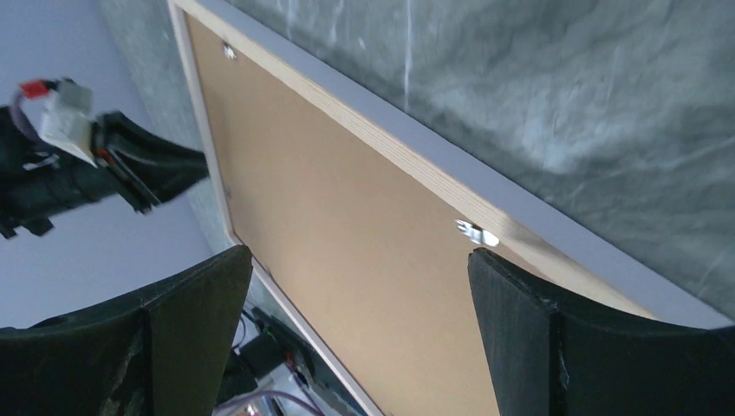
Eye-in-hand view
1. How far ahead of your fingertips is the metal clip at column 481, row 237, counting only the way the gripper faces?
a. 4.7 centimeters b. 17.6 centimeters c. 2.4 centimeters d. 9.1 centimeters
c. 2.4 centimeters
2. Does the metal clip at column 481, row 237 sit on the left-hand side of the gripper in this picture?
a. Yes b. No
b. No
